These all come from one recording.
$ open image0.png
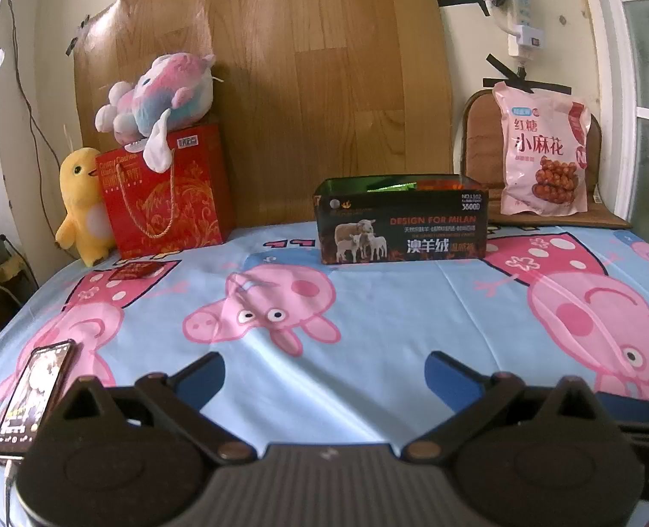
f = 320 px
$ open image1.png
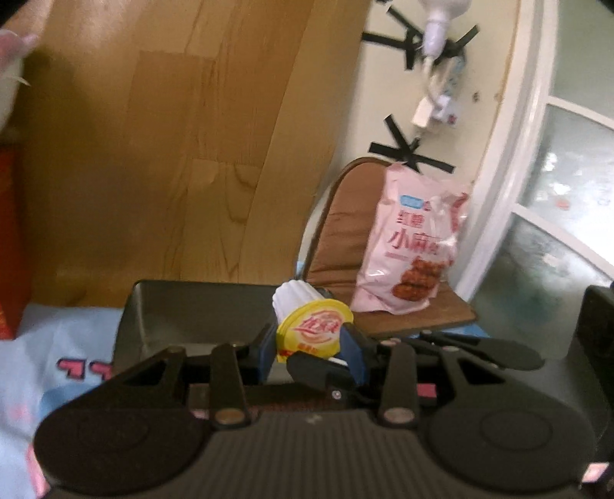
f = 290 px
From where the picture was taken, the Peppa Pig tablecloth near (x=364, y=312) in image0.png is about 0.288 m away.
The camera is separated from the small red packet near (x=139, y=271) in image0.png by 0.415 m.
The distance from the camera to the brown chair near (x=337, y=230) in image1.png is 0.444 m.
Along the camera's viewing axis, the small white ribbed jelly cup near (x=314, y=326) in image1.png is 0.149 m out.
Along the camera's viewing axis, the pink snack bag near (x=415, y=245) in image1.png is 0.402 m out.
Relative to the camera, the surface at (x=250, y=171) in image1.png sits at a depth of 0.335 m.
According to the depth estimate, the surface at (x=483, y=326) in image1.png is 0.582 m from the camera.
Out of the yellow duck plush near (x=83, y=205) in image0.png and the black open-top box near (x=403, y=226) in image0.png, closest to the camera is the black open-top box.
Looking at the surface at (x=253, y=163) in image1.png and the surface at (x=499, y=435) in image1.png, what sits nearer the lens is the surface at (x=499, y=435) in image1.png.
